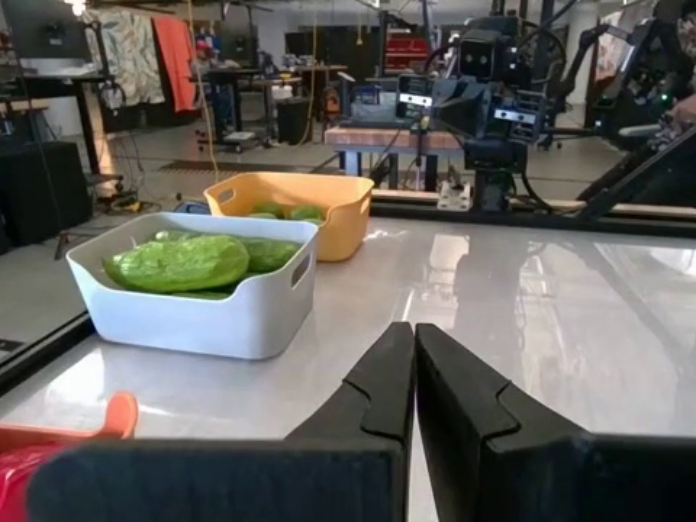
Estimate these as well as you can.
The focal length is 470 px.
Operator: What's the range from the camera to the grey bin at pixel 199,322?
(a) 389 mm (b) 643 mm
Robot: (a)
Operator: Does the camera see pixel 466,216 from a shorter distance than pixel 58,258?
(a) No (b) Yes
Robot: (b)
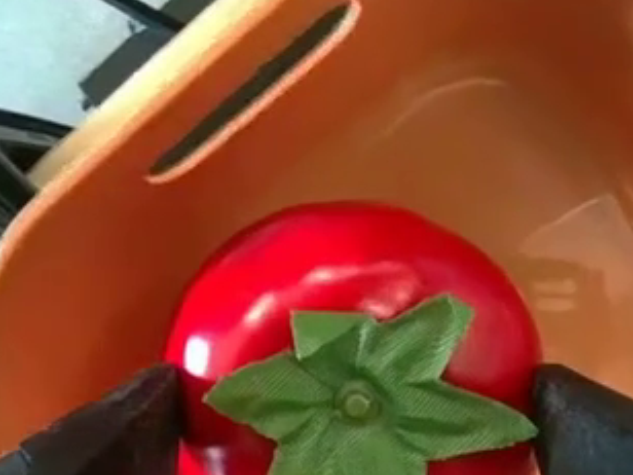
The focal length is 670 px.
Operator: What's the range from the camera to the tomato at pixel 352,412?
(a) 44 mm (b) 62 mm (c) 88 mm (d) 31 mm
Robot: (c)
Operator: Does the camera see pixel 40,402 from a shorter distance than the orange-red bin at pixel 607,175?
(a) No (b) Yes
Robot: (b)
